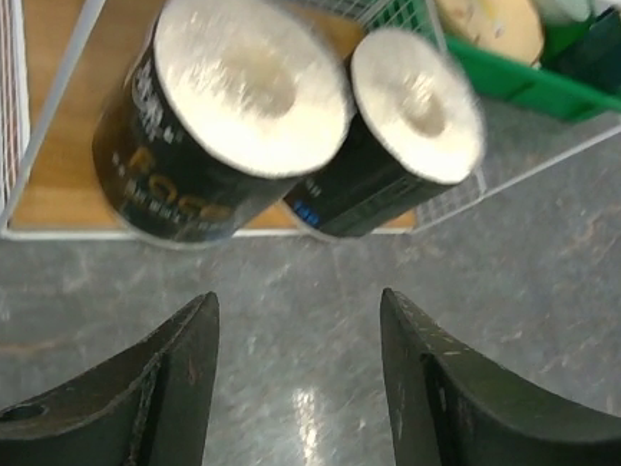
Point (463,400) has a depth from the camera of 7.8cm.
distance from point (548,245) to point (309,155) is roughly 40.6cm
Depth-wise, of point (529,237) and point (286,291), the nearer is point (286,291).
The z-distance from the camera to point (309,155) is 25.6cm.
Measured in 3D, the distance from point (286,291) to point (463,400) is 29.5cm.
